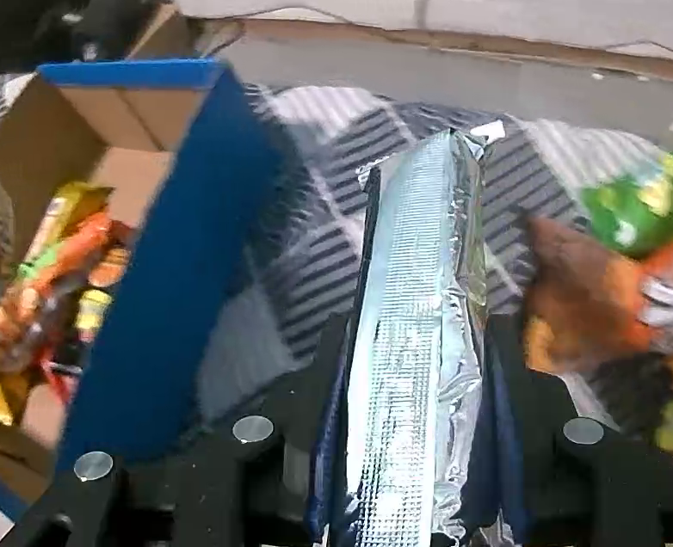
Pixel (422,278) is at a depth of 11 centimeters.
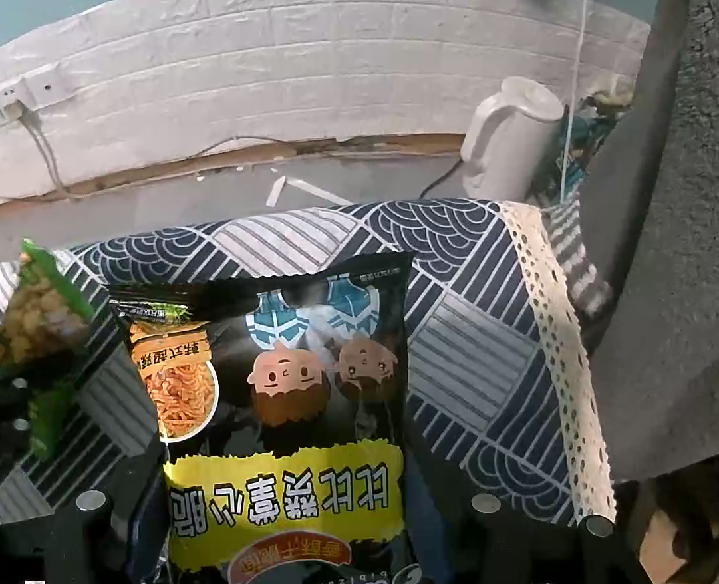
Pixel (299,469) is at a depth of 9 centimeters.
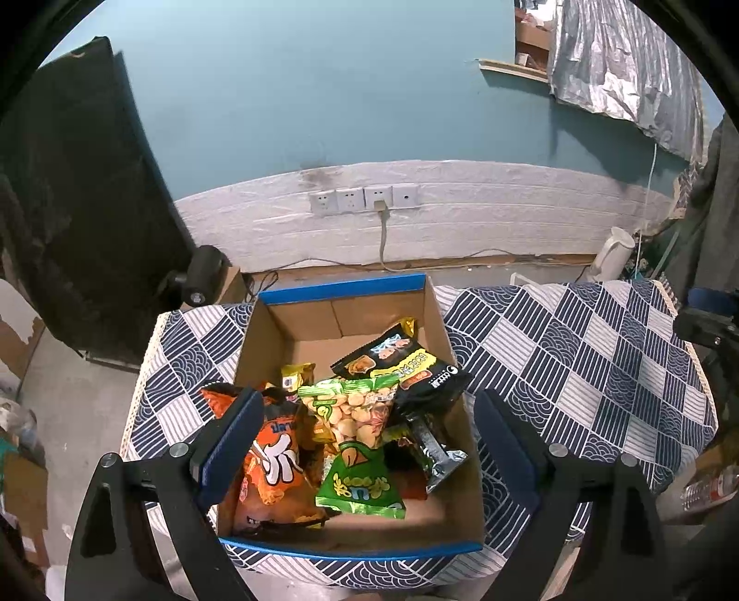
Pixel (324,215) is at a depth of 87 centimeters.
